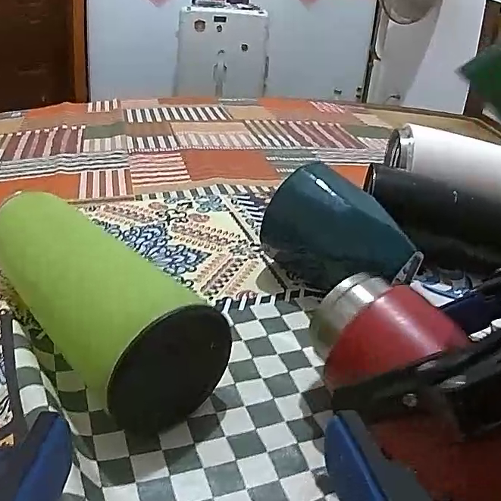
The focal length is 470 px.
**Question:** If the goal is to get the dark teal cup at (x=327, y=230) farther from the photo's vertical midline, should I tap its left or right side?
**Answer:** left

**Question:** After img = np.fliplr(img), which side of the green cup at (x=142, y=339) is the dark teal cup at (x=327, y=230) on, left or right?
**Answer:** left

**Question:** If the photo is cropped starting at the upper edge, would the dark teal cup at (x=327, y=230) be removed before the green cup at (x=142, y=339)?
**Answer:** yes

**Question:** If the picture loses rows of pixels from its bottom, does the dark teal cup at (x=327, y=230) outlast the green cup at (x=142, y=339)?
**Answer:** yes

